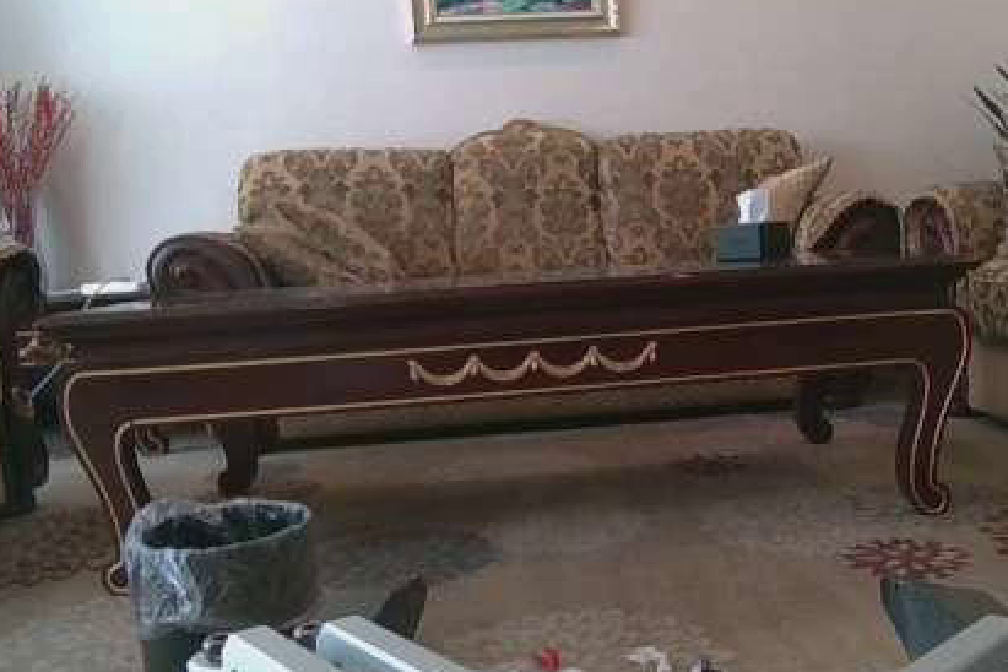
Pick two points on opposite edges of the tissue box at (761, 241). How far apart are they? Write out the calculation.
Physical span ~ 16.6 cm
Endpoints: (714, 241), (790, 241)
Span in the image = 790 - 714 = 76 px
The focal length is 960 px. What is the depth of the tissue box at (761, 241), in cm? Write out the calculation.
Distance from the camera = focal length * physical span / span in the image = 960 * 16.6 / 76 = 209.7 cm
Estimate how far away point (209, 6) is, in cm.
353.0
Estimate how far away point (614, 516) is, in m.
2.018
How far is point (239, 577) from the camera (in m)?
1.093
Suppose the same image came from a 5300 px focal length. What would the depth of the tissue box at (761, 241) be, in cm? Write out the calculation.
Distance from the camera = focal length * physical span / span in the image = 5300 * 16.6 / 76 = 1157.6 cm
